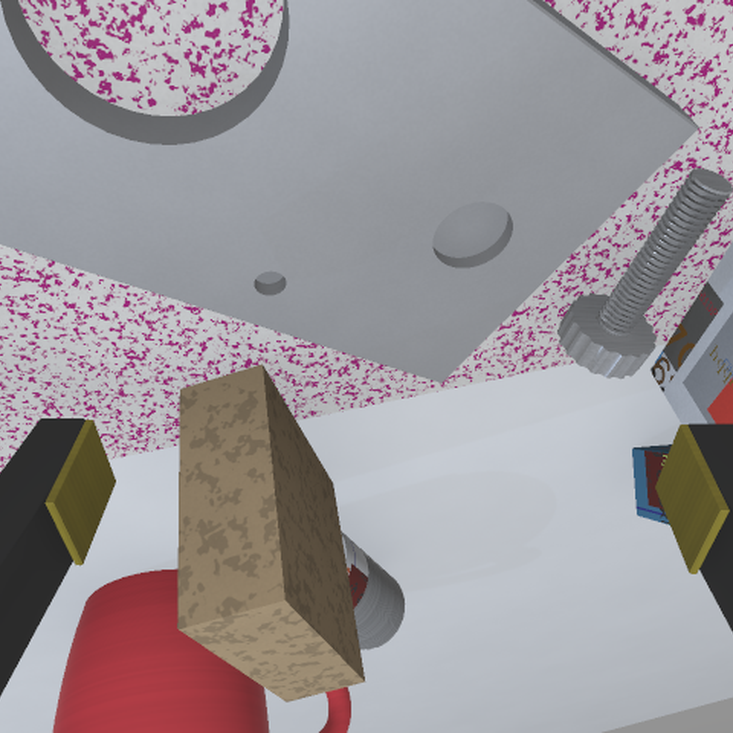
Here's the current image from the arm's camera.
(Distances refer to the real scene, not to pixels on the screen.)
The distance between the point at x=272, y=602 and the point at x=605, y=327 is 4.2 in.
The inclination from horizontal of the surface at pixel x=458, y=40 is 0°.
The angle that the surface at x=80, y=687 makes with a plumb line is 5°.
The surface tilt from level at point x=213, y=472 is 90°.
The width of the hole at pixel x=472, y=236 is 0.7 in.
